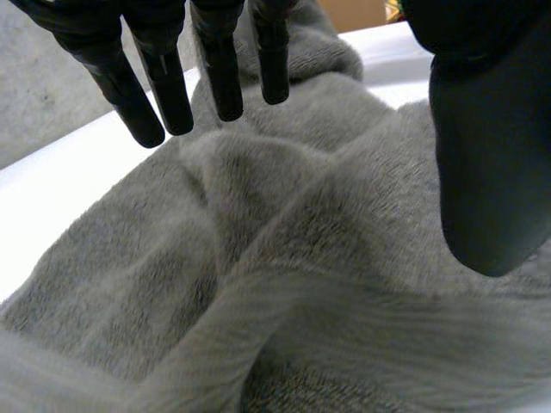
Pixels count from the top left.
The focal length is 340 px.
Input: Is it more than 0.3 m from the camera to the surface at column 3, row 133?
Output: yes
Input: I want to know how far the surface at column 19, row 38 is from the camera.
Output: 0.617 m
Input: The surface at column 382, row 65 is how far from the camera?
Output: 0.457 m
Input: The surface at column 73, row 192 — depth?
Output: 0.434 m
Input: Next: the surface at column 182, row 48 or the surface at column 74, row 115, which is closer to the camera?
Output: the surface at column 74, row 115
